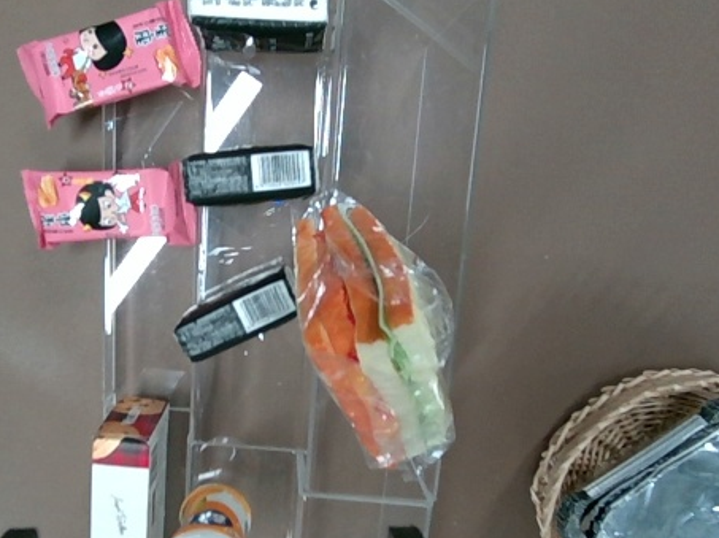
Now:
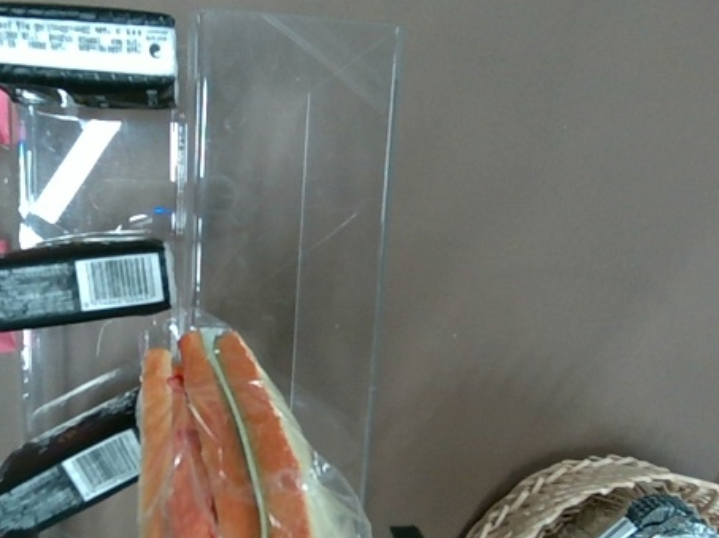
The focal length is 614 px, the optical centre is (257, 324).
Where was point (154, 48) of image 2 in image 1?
[313, 2]
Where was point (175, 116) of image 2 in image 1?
[320, 63]
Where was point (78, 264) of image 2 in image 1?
[252, 157]
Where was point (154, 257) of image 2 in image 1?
[305, 153]
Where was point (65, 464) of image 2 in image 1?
[235, 303]
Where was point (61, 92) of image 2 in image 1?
[246, 36]
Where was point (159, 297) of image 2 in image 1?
[308, 182]
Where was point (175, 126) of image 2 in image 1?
[319, 72]
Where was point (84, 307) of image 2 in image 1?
[255, 188]
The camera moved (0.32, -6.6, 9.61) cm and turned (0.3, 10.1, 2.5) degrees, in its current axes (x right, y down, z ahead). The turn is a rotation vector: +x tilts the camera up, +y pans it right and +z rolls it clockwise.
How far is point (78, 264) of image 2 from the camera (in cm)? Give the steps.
Same point in image 1: (252, 157)
Lens distortion: small
Corrected for the turn = (252, 157) rotated by (-0.3, -10.1, -2.5) degrees = (135, 160)
Shift in y = 160 - 264 = -104 px
Pixels from centre = 160 - 324 = -164 px
Depth = (focal length * move down - pixels from centre * move ahead) / shift = (614 * (-6.6) - (-164) * 9.61) / (-104) = (-4052.4 - (-1576.04)) / (-104) = -2476.36 / (-104) = 23.8 cm
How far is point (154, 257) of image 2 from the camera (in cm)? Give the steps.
Same point in image 1: (305, 153)
Lens distortion: small
Corrected for the turn = (305, 153) rotated by (-0.3, -10.1, -2.5) degrees = (189, 156)
Shift in y = 156 - 257 = -101 px
Pixels from centre = 156 - 324 = -168 px
Depth = (focal length * move down - pixels from centre * move ahead) / shift = (614 * (-6.6) - (-168) * 9.61) / (-101) = (-4052.4 - (-1614.48)) / (-101) = -2437.92 / (-101) = 24.1 cm
